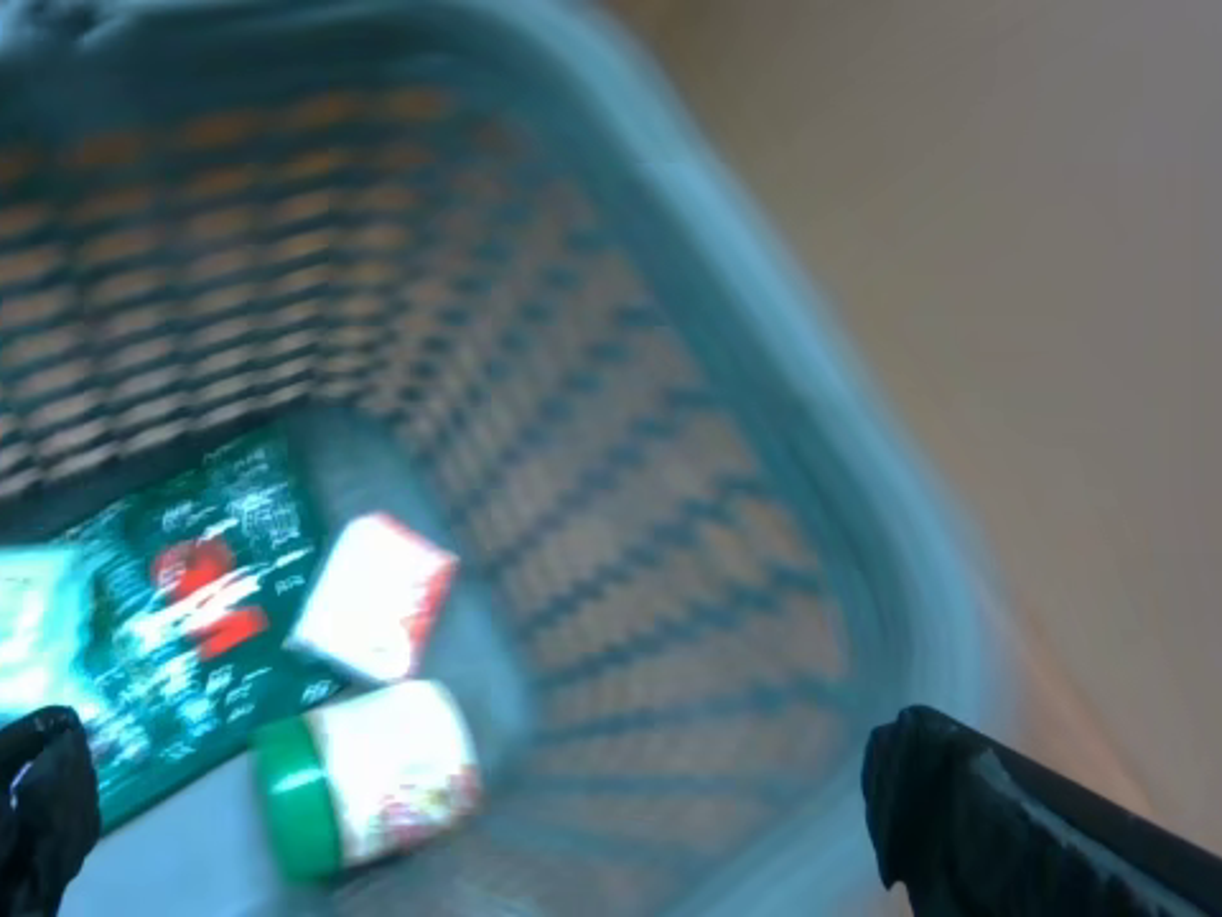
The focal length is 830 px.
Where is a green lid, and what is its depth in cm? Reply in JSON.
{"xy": [301, 824], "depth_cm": 33.1}
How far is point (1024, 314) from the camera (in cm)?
52.5
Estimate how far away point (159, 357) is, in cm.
37.0
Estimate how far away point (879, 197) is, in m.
0.58
